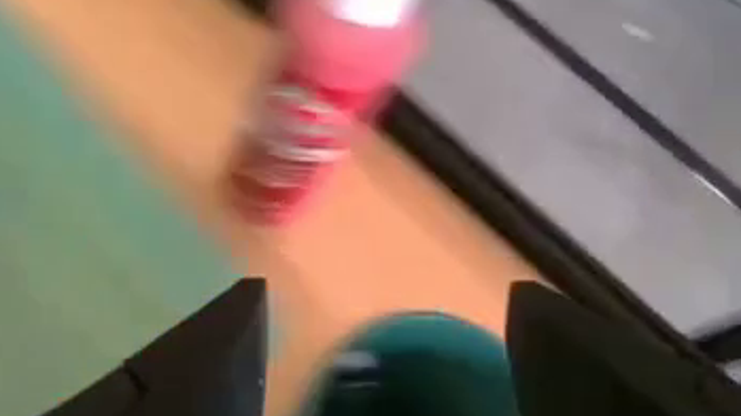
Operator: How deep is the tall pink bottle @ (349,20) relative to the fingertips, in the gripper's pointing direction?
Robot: 0.145 m
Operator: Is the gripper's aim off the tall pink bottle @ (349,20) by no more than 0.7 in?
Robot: no
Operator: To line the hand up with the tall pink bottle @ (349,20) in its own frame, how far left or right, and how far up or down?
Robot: 0.005 m to the left, 0.028 m up
